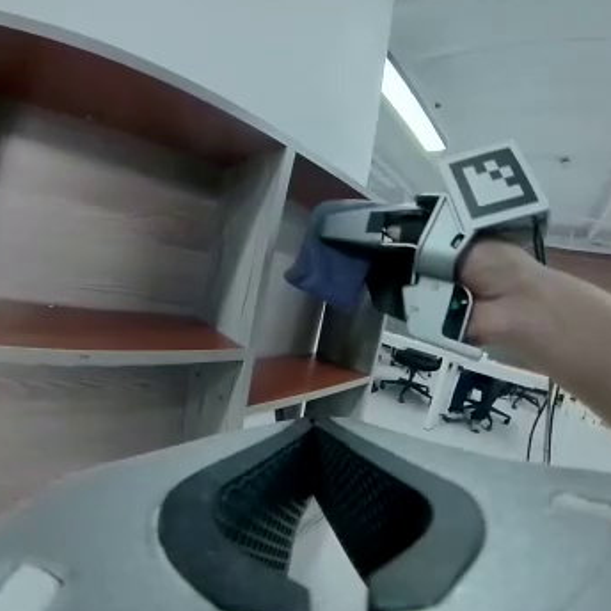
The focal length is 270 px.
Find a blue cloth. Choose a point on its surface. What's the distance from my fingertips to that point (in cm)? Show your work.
Where the fingertips would meet: at (337, 410), depth: about 11.0 cm
Blue cloth: at (331, 274), depth: about 25.2 cm
Forward = object depth - fingertip depth = 25.2 - 11.0 = 14.2 cm
Right of the fingertips: about 0.4 cm
Down from the fingertips: about -6.6 cm
Distance = sqrt(forward^2 + right^2 + down^2) = sqrt(14.2^2 + 0.4^2 + (-6.6)^2) = 15.7 cm
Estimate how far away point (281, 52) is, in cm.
36.3
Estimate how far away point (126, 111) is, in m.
0.20
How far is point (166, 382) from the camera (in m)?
0.32
